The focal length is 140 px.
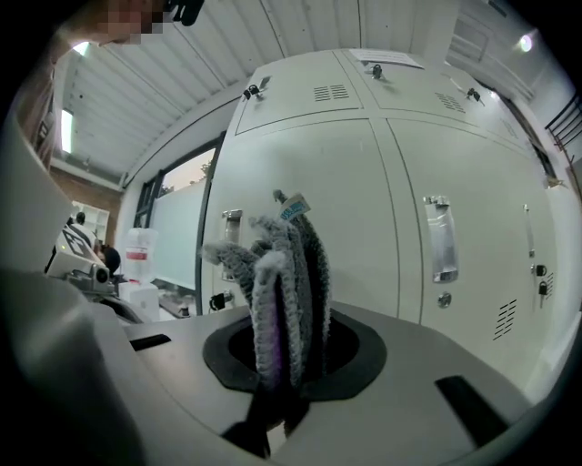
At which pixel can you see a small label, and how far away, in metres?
(292, 208), 0.081 metres

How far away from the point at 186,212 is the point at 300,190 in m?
1.80

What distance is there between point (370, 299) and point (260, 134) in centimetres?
31.3

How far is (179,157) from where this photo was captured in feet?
5.37

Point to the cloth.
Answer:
(283, 291)

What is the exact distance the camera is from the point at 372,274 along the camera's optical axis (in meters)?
0.14

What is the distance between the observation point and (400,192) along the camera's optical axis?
0.468ft

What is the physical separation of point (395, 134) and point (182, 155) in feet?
8.57

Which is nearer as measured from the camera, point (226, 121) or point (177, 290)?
point (226, 121)

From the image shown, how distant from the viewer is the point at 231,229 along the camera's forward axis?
200 mm

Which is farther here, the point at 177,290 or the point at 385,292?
the point at 177,290

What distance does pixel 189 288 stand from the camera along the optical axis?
122.9cm

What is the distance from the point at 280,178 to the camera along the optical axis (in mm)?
192

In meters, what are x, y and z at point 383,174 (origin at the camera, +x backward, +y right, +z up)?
(-0.152, 0.114, 0.074)

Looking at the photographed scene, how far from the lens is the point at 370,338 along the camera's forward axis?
0.05m

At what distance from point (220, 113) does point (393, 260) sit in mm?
1946

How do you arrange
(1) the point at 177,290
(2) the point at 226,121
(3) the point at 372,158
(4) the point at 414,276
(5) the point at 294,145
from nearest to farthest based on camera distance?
(4) the point at 414,276 < (3) the point at 372,158 < (5) the point at 294,145 < (2) the point at 226,121 < (1) the point at 177,290

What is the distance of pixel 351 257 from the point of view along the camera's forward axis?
5.82 inches

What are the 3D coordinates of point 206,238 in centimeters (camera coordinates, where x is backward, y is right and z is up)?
(-21.3, -15.2, -1.3)
